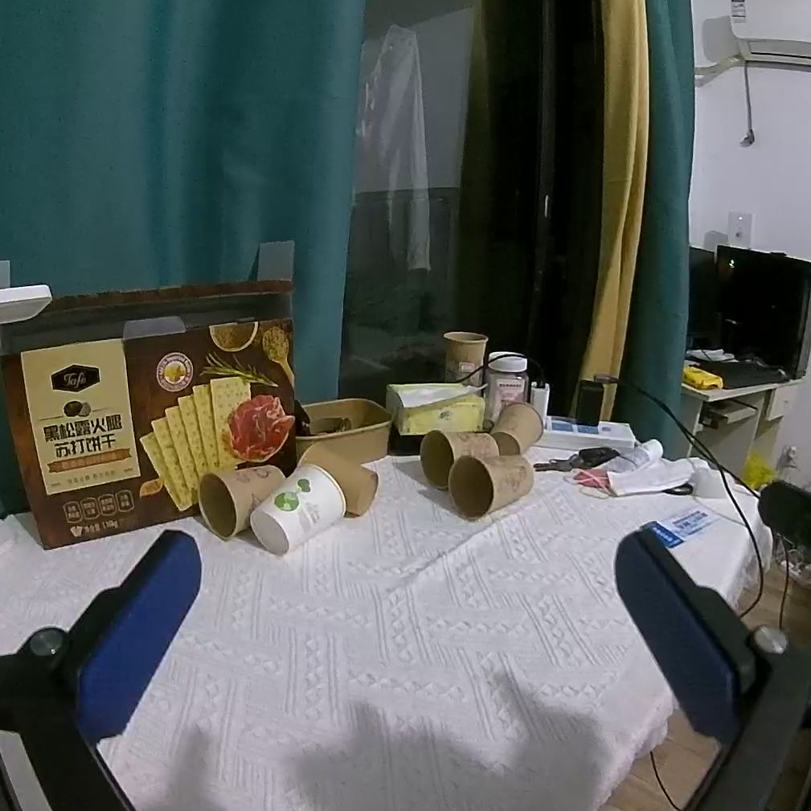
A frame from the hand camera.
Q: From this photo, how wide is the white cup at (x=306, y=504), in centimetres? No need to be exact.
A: 6 cm.
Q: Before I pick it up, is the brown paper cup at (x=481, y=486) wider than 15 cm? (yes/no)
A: No.
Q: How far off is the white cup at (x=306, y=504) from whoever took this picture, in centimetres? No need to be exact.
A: 48 cm.
